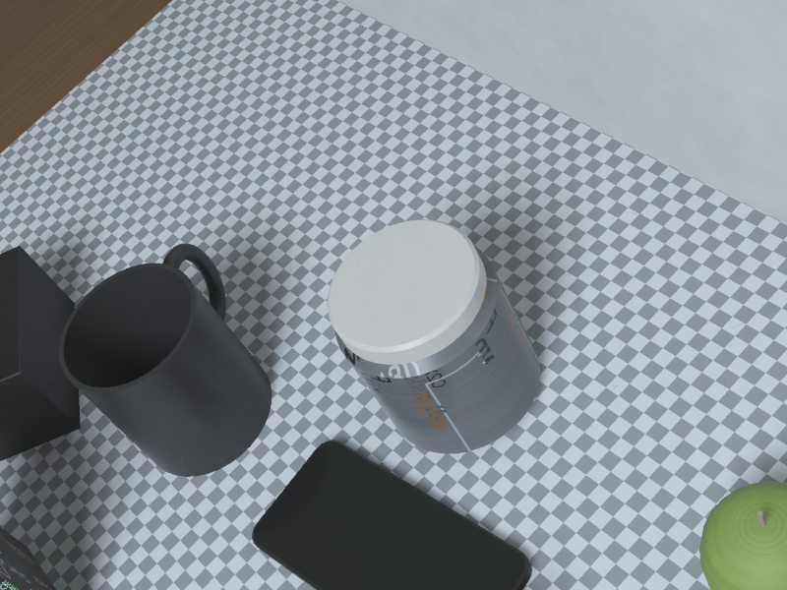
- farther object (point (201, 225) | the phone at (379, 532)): point (201, 225)
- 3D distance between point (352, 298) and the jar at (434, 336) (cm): 5
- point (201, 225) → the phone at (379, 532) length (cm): 29
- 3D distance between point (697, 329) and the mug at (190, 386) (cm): 28
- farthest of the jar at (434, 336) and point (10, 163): point (10, 163)
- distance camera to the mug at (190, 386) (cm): 71
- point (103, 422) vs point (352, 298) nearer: point (352, 298)
